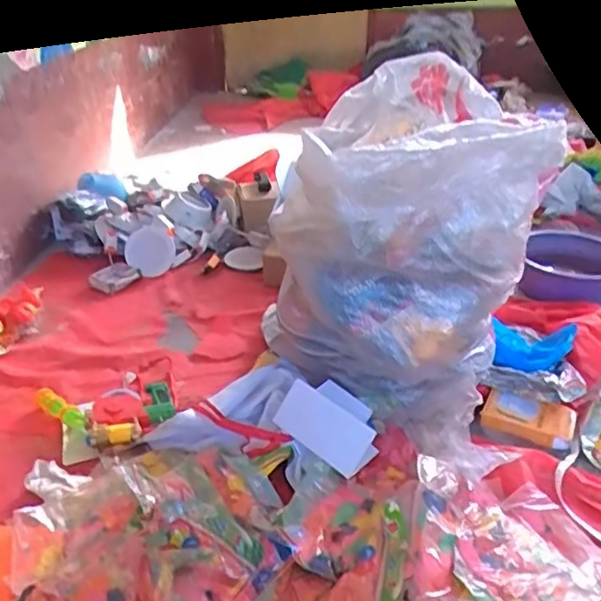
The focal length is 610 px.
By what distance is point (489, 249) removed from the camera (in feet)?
3.111

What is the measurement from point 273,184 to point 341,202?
0.995 meters

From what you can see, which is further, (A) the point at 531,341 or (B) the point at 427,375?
(A) the point at 531,341

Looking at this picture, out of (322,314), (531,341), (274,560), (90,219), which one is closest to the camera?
(274,560)

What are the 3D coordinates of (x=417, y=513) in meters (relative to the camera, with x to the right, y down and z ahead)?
(0.175, 0.318, 0.904)

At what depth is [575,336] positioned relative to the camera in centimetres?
122.7

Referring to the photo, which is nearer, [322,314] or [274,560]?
[274,560]

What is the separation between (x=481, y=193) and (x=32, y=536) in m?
0.869

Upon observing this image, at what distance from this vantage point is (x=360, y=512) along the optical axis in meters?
0.975

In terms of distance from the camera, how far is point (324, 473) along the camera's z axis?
1013 mm

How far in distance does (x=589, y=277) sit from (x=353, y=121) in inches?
35.51

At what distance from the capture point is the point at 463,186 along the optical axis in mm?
880

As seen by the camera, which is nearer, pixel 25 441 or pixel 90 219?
pixel 25 441

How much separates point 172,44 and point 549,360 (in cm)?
212.6

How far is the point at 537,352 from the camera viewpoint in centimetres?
123.0

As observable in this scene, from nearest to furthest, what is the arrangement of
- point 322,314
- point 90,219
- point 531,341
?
point 322,314, point 531,341, point 90,219

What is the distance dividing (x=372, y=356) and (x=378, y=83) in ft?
1.512

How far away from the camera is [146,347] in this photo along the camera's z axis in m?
1.447

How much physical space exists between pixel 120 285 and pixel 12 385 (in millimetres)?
403

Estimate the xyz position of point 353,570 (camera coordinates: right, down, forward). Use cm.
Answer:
(7.4, 37.9, 85.1)

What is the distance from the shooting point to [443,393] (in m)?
1.064

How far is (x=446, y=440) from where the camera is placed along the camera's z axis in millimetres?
1045

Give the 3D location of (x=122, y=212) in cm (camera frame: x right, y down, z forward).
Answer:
(-51.5, -25.3, 175.0)
